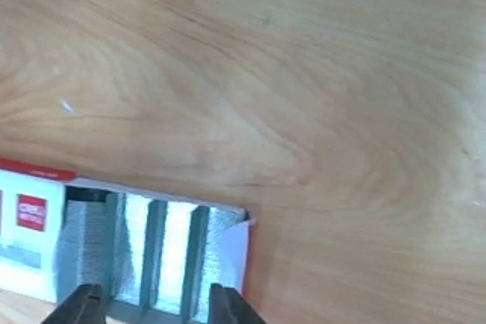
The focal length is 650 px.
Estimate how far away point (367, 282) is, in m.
0.169
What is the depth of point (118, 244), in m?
0.191
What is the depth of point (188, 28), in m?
0.169
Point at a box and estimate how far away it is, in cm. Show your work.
Position in the image: (17, 226)
Edges: (43, 298), (71, 171)
Apparent span = sqrt((71 - 43)^2 + (298 - 171)^2) = 130 px
Real span: about 4.1 cm
Depth = focal length * real span / apparent span = 650 * 4.1 / 130 = 20.5 cm
